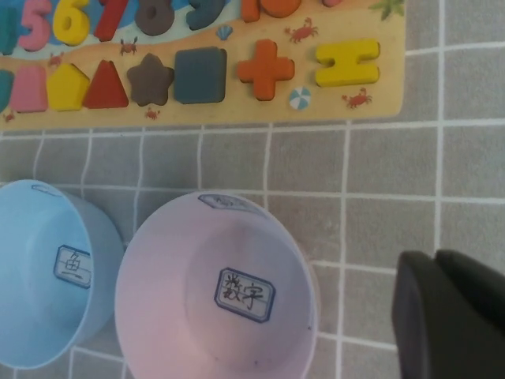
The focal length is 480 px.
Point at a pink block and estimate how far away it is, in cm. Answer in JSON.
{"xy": [28, 96], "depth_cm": 37.9}
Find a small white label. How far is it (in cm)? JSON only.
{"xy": [72, 266], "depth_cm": 34.9}
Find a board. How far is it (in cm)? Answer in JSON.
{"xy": [226, 90], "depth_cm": 30.5}
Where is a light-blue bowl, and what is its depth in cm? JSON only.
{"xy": [61, 246], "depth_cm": 35.5}
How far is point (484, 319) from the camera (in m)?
0.082
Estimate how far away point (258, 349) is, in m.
0.283
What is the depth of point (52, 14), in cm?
38.1
